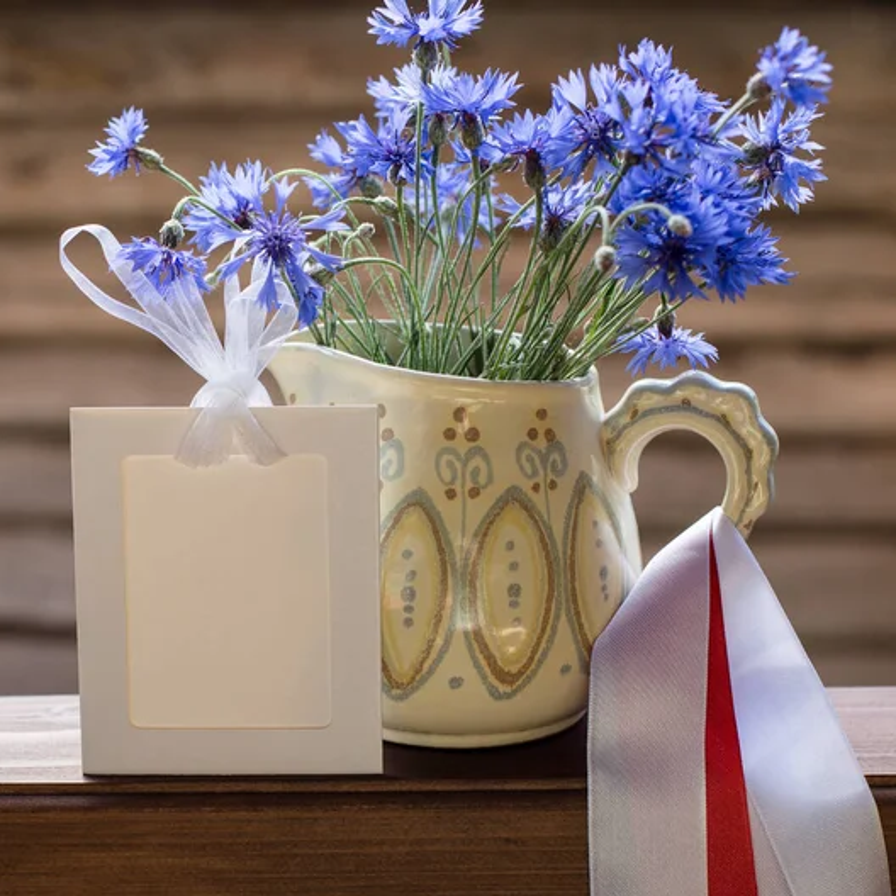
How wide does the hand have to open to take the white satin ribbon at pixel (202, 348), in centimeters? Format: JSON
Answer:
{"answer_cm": 6.4}
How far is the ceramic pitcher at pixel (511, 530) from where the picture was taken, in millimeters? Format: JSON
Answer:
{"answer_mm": 577}
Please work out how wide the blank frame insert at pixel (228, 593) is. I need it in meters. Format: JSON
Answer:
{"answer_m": 0.067}
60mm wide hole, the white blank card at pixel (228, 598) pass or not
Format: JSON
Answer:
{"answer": false}
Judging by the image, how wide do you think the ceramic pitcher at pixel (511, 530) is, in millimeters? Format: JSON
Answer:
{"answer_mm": 158}
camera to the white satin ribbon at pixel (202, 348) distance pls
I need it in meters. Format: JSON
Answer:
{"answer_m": 0.570}
